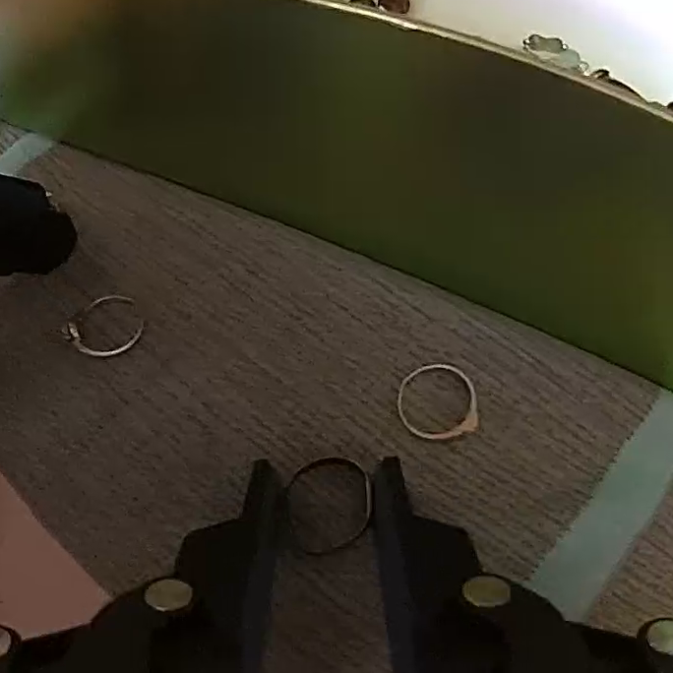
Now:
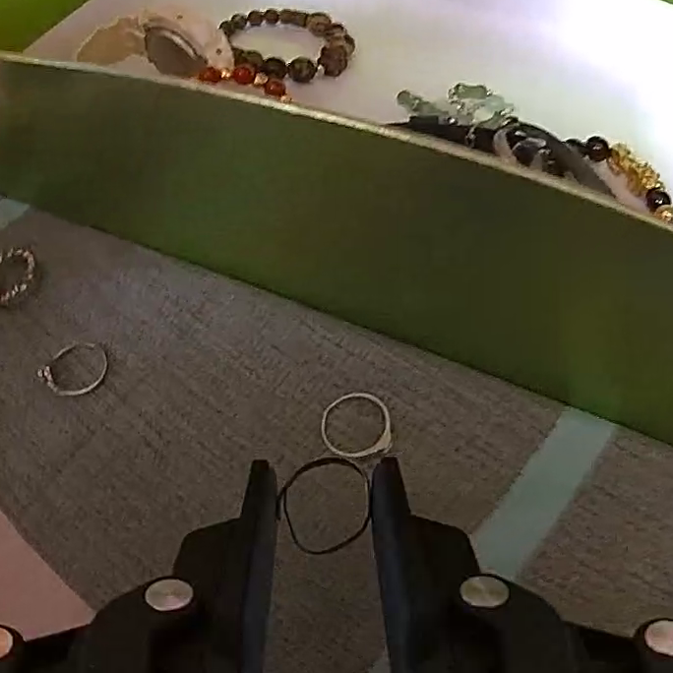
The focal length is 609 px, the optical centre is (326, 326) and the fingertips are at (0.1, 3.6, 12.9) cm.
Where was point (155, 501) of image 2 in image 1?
[203, 486]
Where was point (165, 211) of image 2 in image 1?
[215, 145]
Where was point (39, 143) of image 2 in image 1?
[70, 68]
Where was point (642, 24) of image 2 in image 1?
out of view
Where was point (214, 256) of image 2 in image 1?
[272, 202]
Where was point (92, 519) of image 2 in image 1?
[127, 505]
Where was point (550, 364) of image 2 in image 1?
[641, 338]
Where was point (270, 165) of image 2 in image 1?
[334, 86]
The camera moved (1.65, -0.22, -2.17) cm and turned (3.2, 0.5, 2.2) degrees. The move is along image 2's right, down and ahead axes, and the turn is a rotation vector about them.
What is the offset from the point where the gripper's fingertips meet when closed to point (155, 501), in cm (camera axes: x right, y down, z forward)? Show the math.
Same point in image 1: (203, 486)
Lens distortion: too large to triangulate
Depth by eye ≈ 14.5 cm
Right of the camera ≈ -4.3 cm
Down from the camera ≈ 4.4 cm
From the fingertips = (right, down, depth) - fingertips = (-4.3, 4.4, 14.5) - (0.1, 3.6, 12.9) = (-4.4, 0.8, 1.6) cm
Would closing now pinch that exact spot? maybe
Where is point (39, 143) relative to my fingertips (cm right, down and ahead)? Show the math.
Same point in image 1: (70, 68)
Lens distortion: too large to triangulate
Depth by eye ≈ 16.6 cm
Right of the camera ≈ -8.8 cm
Down from the camera ≈ -5.6 cm
From the fingertips = (right, down, depth) - fingertips = (-8.8, -5.6, 16.6) - (0.1, 3.6, 12.9) = (-8.9, -9.2, 3.7) cm
Would closing now pinch that exact spot? no
